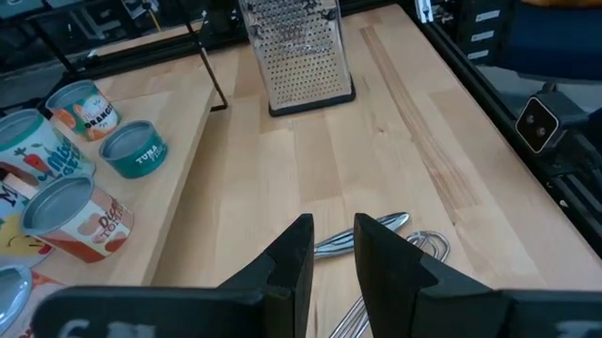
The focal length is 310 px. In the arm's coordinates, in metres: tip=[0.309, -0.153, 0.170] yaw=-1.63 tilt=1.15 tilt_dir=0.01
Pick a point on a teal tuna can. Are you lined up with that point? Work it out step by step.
Teal tuna can: pixel (133, 149)
Where the gripper would land if it went straight down: below the picture
Error right in the picture ~ -0.221 m
Error up in the picture ~ 0.197 m
Picture right, in the arm's axes = (cos(yaw), sin(yaw)) = (cos(-1.63), sin(-1.63)) = (-0.059, -0.998)
Picture up, in the arm's axes = (-sin(yaw), cos(yaw)) = (0.998, -0.059)
Move = error right * picture right + error up * picture up = -0.221 * (-0.059, -0.998) + 0.197 * (0.998, -0.059) = (0.210, 0.209) m
New position = tip + move = (0.309, -0.153) + (0.210, 0.209) = (0.519, 0.056) m
Length of the move = sqrt(0.210**2 + 0.209**2) = 0.296 m
Lined up (within 0.02 m)? 0.296 >= 0.02, so no
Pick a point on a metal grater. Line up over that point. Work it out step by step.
Metal grater: pixel (293, 26)
Where the gripper would land if it went straight down: below the picture
Error right in the picture ~ -0.027 m
Error up in the picture ~ 0.312 m
Picture right, in the arm's axes = (cos(yaw), sin(yaw)) = (cos(-1.63), sin(-1.63)) = (-0.059, -0.998)
Picture up, in the arm's axes = (-sin(yaw), cos(yaw)) = (0.998, -0.059)
Move = error right * picture right + error up * picture up = -0.027 * (-0.059, -0.998) + 0.312 * (0.998, -0.059) = (0.313, 0.009) m
New position = tip + move = (0.309, -0.153) + (0.313, 0.009) = (0.622, -0.144) m
Length of the move = sqrt(0.313**2 + 0.009**2) = 0.313 m
Lined up already (within 0.02 m)? 0.313 >= 0.02, so no
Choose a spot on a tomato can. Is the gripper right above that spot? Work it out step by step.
Tomato can: pixel (73, 217)
Where the gripper would land if it went straight down: below the picture
Error right in the picture ~ -0.216 m
Error up in the picture ~ 0.088 m
Picture right, in the arm's axes = (cos(yaw), sin(yaw)) = (cos(-1.63), sin(-1.63)) = (-0.059, -0.998)
Picture up, in the arm's axes = (-sin(yaw), cos(yaw)) = (0.998, -0.059)
Move = error right * picture right + error up * picture up = -0.216 * (-0.059, -0.998) + 0.088 * (0.998, -0.059) = (0.101, 0.210) m
New position = tip + move = (0.309, -0.153) + (0.101, 0.210) = (0.410, 0.057) m
Length of the move = sqrt(0.101**2 + 0.210**2) = 0.233 m
Lined up (within 0.02 m)? 0.233 >= 0.02, so no
